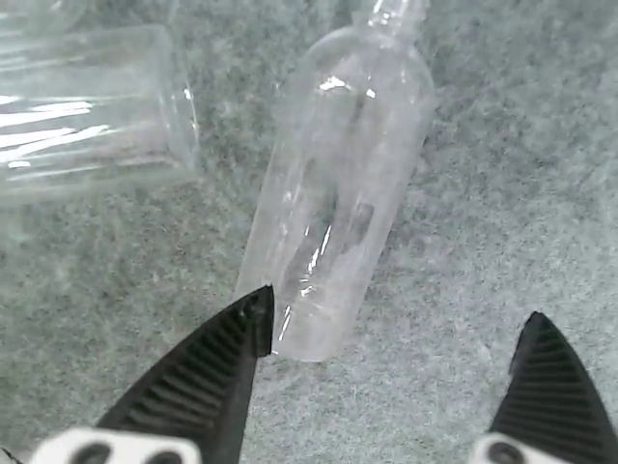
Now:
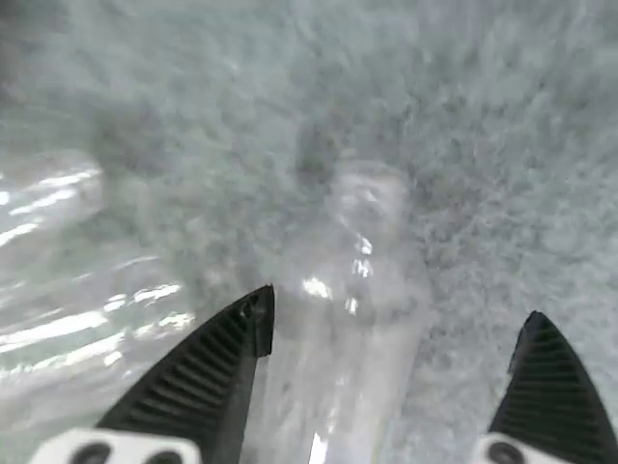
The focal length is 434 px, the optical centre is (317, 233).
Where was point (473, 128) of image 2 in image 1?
[491, 15]
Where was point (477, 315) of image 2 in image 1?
[456, 203]
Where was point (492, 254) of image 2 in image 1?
[481, 144]
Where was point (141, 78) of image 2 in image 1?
out of view
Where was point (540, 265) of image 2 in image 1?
[516, 163]
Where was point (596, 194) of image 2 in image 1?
[572, 105]
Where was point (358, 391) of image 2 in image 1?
[334, 264]
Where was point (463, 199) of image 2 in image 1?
[468, 82]
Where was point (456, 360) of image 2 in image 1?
[428, 246]
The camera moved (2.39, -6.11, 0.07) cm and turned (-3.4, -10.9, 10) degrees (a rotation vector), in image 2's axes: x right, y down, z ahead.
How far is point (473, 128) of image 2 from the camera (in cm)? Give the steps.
Match in image 1: (491, 15)
Lens distortion: small
Corrected for the turn = (491, 15) rotated by (3.4, 10.9, -10) degrees = (554, -80)
Disparity in y = -80 − 128 = -208 px
Pixels from centre = -80 − 233 = -313 px
Depth = (focal length × move down − pixels from centre × move ahead) ÷ disparity = (434 × (-6.11) − (-313) × 0.07) ÷ (-208) = (-2651.74 − (-21.91)) ÷ (-208) = -2629.83 ÷ (-208) = 12.6 cm
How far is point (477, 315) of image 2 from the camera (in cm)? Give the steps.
Match in image 1: (456, 203)
Lens distortion: small
Corrected for the turn = (456, 203) rotated by (3.4, 10.9, -10) degrees = (545, 140)
Disparity in y = 140 − 315 = -175 px
Pixels from centre = 140 − 233 = -93 px
Depth = (focal length × move down − pixels from centre × move ahead) ÷ disparity = (434 × (-6.11) − (-93) × 0.07) ÷ (-175) = (-2651.74 − (-6.51)) ÷ (-175) = -2645.23 ÷ (-175) = 15.1 cm
